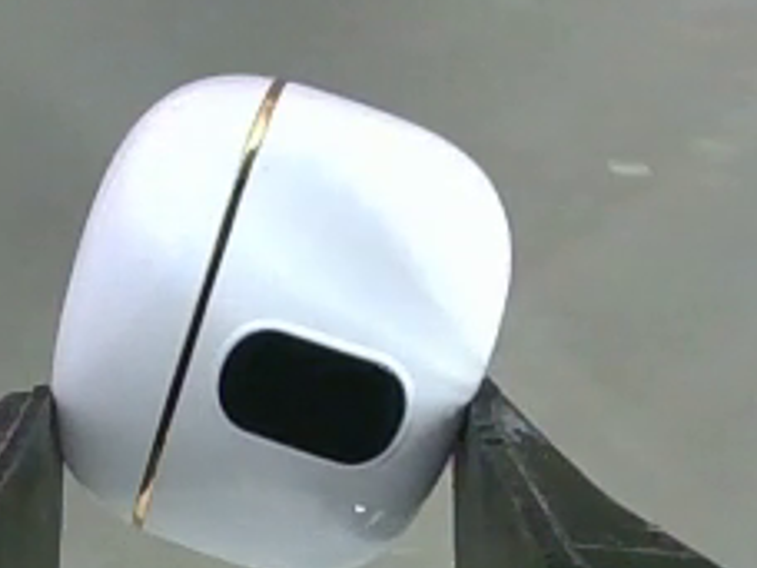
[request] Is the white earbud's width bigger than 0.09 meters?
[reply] no
